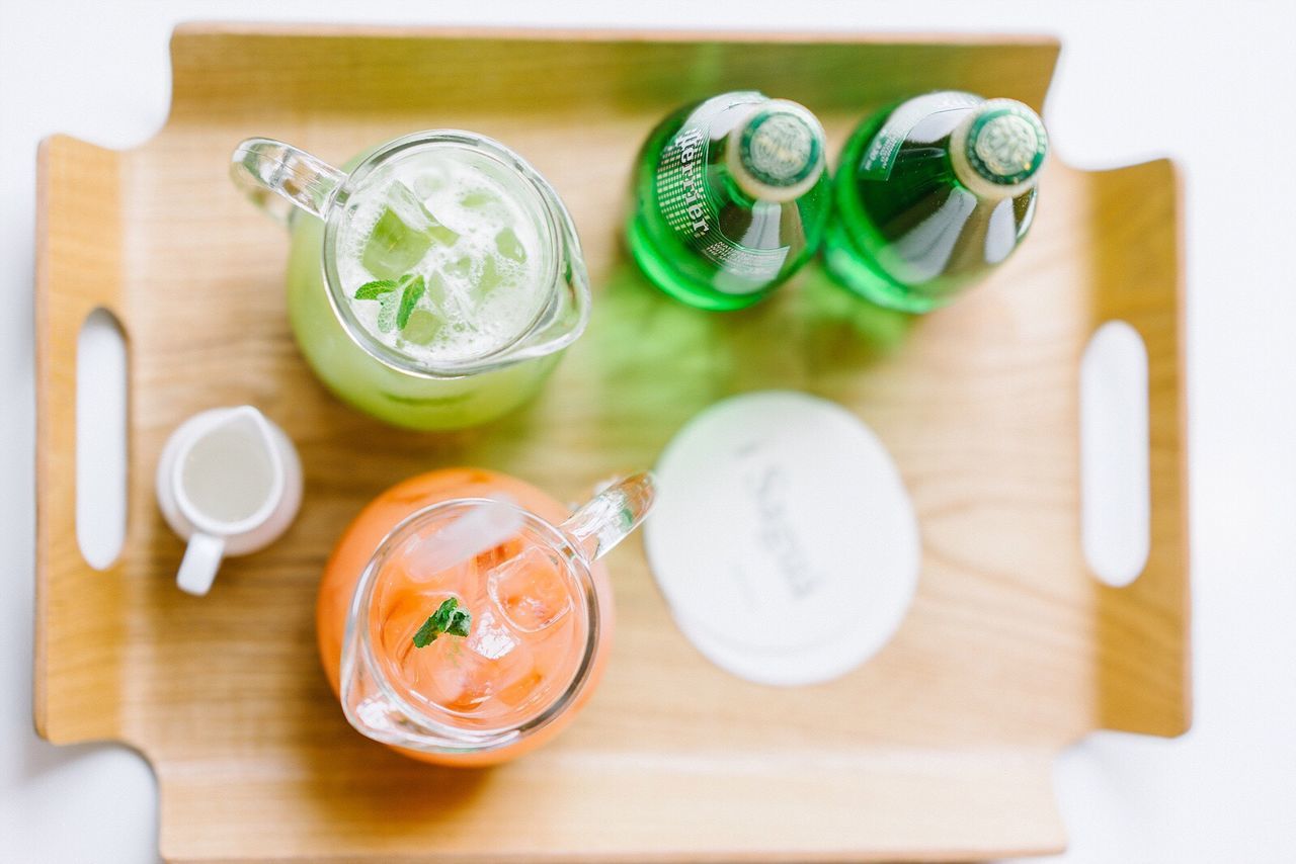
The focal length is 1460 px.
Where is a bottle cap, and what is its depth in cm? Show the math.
Location: (777, 152)
Endpoints: (753, 197), (801, 105)
Apparent size = sqrt((801 - 753)**2 + (197 - 105)**2) = 104 px
Actual size ~ 3.4 cm
Distance = focal length * actual size / apparent size = 1460 * 3.4 / 104 = 47.7 cm
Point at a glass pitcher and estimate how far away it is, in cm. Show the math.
Location: (425, 272)
Endpoints: (234, 153), (558, 358)
Apparent size = sqrt((558 - 234)**2 + (358 - 153)**2) = 383 px
Actual size ~ 13.0 cm
Distance = focal length * actual size / apparent size = 1460 * 13.0 / 383 = 49.6 cm
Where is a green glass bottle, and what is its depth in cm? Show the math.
Location: (934, 197)
Endpoints: (847, 285), (1022, 104)
Apparent size = sqrt((1022 - 847)**2 + (285 - 104)**2) = 252 px
Actual size ~ 9.1 cm
Distance = focal length * actual size / apparent size = 1460 * 9.1 / 252 = 52.7 cm
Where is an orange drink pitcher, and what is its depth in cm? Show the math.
Location: (472, 613)
Endpoints: (342, 708), (651, 479)
Apparent size = sqrt((651 - 342)**2 + (708 - 479)**2) = 385 px
Actual size ~ 12.8 cm
Distance = focal length * actual size / apparent size = 1460 * 12.8 / 385 = 48.5 cm
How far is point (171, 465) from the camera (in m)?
0.566
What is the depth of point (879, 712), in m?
0.606
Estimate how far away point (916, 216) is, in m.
0.525
